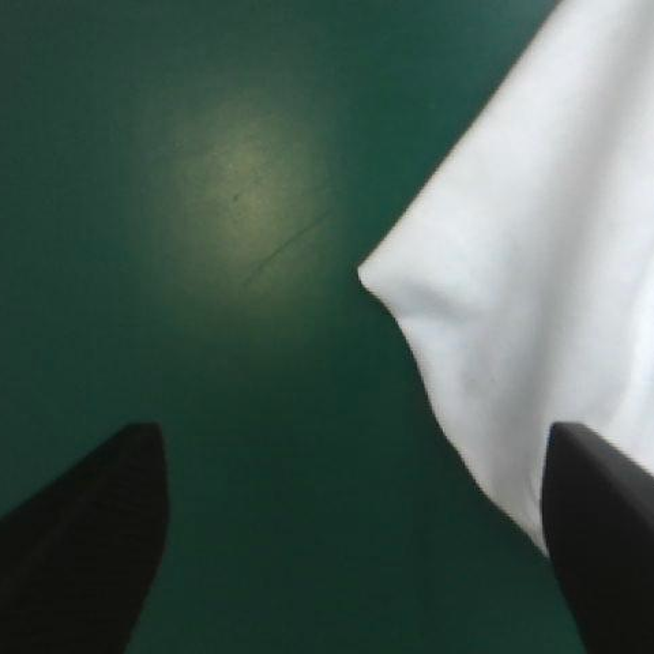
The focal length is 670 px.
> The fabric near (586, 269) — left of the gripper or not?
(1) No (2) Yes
1
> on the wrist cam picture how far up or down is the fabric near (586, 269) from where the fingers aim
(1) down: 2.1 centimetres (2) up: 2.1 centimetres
2
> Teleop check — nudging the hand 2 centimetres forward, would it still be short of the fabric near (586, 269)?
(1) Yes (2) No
1
